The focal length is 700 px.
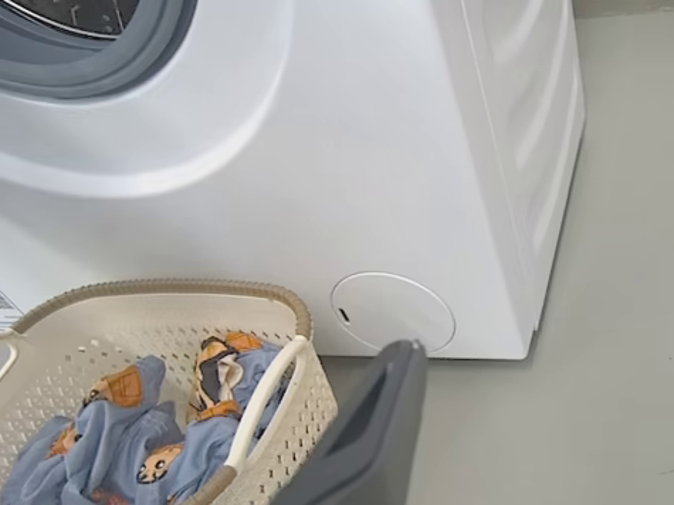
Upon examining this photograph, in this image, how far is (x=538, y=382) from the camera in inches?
22.87

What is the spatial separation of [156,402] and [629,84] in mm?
684

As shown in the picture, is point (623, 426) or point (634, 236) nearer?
point (623, 426)

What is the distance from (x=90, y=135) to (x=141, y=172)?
0.145 ft

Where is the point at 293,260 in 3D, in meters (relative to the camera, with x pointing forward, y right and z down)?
(0.590, -0.032, 0.006)

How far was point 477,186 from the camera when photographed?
470 mm

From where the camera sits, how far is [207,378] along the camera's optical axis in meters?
0.598

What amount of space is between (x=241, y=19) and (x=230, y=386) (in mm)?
279

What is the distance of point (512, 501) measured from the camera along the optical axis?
20.03 inches

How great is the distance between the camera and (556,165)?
2.234 ft

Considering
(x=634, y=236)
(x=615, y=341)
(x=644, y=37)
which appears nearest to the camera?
(x=615, y=341)

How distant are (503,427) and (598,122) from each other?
460 millimetres

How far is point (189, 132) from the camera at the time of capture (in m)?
0.553

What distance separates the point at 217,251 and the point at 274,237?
60mm

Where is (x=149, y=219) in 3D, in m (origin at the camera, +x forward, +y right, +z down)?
(0.615, -0.140, -0.026)

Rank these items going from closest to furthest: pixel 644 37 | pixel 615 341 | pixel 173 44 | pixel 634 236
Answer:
pixel 173 44
pixel 615 341
pixel 634 236
pixel 644 37

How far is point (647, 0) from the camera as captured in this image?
39.77 inches

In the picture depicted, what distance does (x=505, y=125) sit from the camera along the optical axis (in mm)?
521

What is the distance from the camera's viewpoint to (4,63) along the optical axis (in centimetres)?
58.1

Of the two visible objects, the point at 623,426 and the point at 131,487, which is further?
the point at 131,487

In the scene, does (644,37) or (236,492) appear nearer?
(236,492)

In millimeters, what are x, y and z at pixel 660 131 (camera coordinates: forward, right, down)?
(787, 381, -147)

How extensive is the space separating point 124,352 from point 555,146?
1.430 ft
